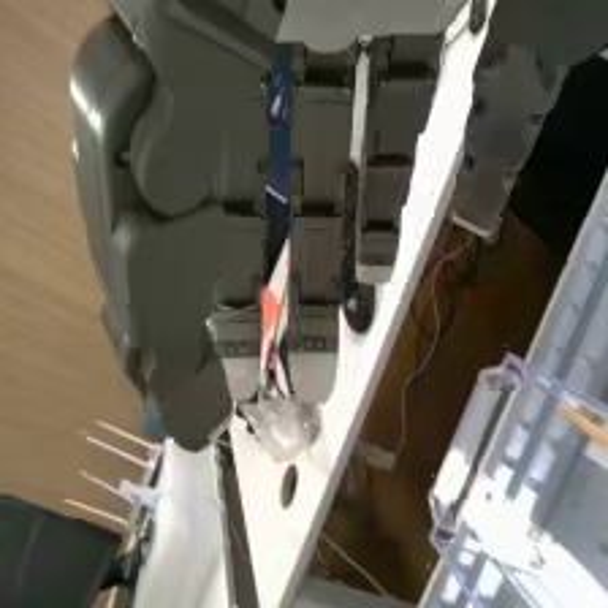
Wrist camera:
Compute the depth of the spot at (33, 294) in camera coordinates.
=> The spot at (33, 294) sits about 231.4 centimetres away.
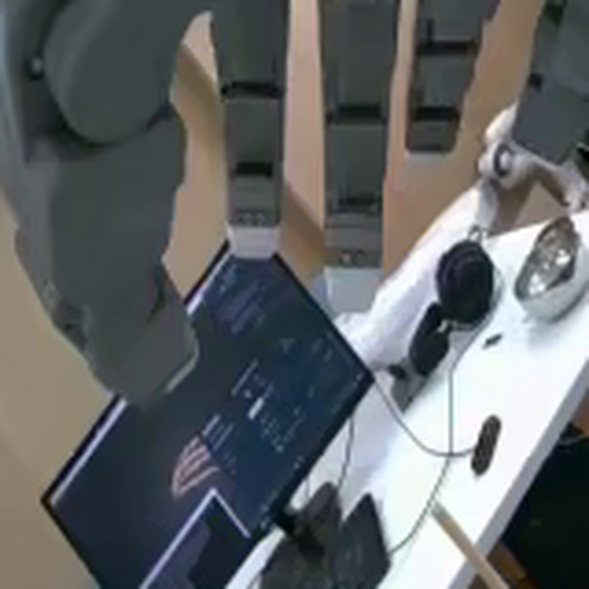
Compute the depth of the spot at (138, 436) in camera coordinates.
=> The spot at (138, 436) sits about 93.8 centimetres away.
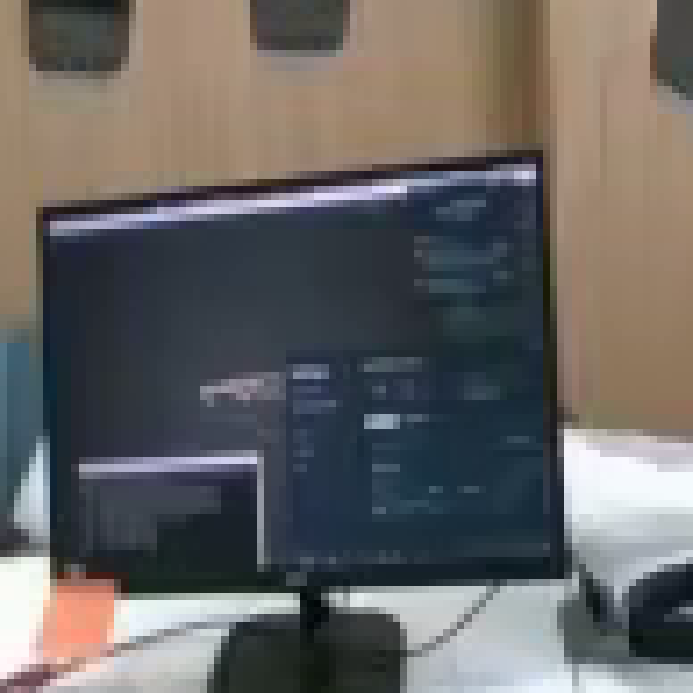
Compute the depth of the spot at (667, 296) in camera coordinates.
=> The spot at (667, 296) sits about 258.2 centimetres away.
